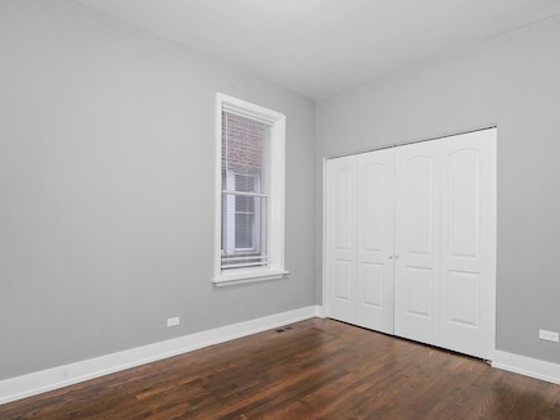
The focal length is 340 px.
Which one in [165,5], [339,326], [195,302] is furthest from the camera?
[339,326]

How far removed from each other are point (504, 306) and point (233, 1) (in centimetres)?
365

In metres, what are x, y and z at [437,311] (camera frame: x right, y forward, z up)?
(1.69, 3.72, -1.11)

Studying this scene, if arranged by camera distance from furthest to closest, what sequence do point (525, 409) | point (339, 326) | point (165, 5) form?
point (339, 326) → point (165, 5) → point (525, 409)

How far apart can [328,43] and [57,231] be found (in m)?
3.10

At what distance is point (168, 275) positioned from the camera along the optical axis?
331 cm

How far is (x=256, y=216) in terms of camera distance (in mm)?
4392

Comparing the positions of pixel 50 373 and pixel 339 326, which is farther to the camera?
pixel 339 326

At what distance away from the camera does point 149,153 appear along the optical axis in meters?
3.23

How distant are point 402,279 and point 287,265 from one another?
56.6 inches

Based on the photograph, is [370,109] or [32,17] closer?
[32,17]

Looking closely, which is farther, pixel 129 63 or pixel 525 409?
pixel 129 63

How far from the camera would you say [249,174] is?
14.2 feet

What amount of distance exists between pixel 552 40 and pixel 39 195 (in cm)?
446

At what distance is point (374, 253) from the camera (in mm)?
4341

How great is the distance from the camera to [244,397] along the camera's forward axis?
248cm

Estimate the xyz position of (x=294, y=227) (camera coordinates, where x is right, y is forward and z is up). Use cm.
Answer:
(19, 469, -26)

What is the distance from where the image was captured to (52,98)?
2645mm

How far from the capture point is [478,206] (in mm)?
3496

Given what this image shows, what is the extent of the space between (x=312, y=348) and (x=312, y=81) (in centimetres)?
325

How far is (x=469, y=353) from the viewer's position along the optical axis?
136 inches

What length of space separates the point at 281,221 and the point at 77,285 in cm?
253

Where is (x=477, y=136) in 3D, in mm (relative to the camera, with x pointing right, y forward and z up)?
(1955, 3536, 718)
